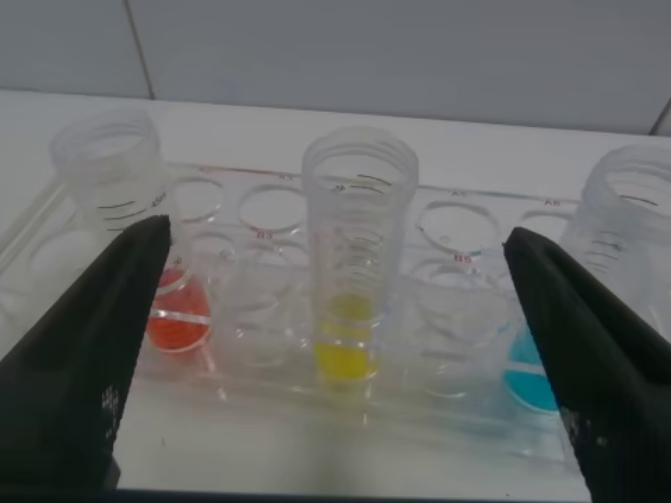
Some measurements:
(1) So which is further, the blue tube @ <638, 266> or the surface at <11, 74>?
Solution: In terms of distance to the camera, between the blue tube @ <638, 266> and the surface at <11, 74> the larger belongs to the surface at <11, 74>.
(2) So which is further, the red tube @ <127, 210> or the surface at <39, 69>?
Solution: In terms of distance to the camera, between the red tube @ <127, 210> and the surface at <39, 69> the larger belongs to the surface at <39, 69>.
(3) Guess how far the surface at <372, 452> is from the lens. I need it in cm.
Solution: From the lens, the surface at <372, 452> is about 18.7 cm away.
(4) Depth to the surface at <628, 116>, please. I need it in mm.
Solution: The distance between the lens and the surface at <628, 116> is 345 mm.
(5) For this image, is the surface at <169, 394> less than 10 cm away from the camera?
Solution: no
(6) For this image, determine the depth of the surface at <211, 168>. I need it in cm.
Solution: The camera is separated from the surface at <211, 168> by 30.7 cm.
